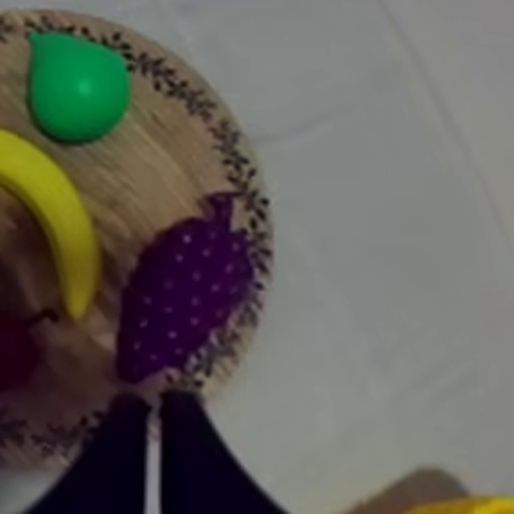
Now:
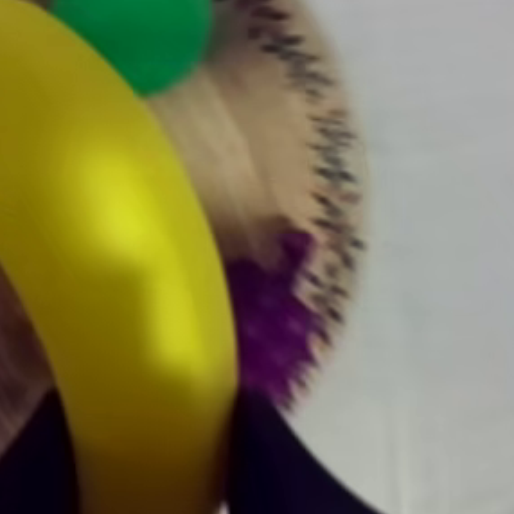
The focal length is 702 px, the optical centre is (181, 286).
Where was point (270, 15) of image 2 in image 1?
[164, 72]
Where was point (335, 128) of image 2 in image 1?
[225, 132]
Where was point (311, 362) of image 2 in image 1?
[257, 286]
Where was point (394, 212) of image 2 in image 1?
[283, 180]
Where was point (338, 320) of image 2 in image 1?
[268, 255]
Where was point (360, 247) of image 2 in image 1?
[265, 202]
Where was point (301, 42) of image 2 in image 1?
[188, 84]
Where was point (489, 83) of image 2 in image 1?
[324, 81]
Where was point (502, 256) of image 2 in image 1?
[372, 193]
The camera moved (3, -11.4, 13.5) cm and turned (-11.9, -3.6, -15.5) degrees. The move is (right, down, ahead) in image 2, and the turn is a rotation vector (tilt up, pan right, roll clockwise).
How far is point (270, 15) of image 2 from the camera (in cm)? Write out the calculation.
Match in image 1: (164, 72)
Lens distortion: too large to triangulate
Depth by eye ≈ 29.9 cm
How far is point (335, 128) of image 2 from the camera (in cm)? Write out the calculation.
Match in image 1: (225, 132)
Lens distortion: too large to triangulate
Depth by eye ≈ 31.4 cm
